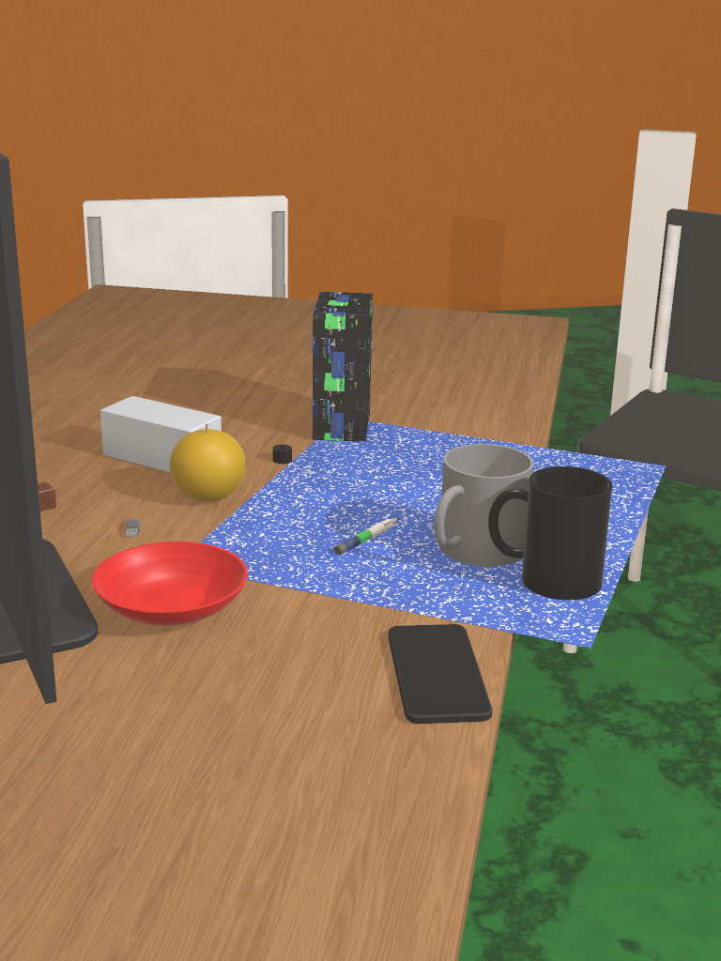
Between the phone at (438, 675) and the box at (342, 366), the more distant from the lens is the box.
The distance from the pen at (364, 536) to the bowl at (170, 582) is 0.21 m.
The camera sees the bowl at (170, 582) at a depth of 1.22 m.
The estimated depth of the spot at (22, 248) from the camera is 4.50 m.
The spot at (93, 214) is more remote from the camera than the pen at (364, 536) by 1.28 m.
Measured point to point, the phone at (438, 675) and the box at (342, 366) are 0.57 m apart.
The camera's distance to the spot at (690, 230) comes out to 2.61 m.
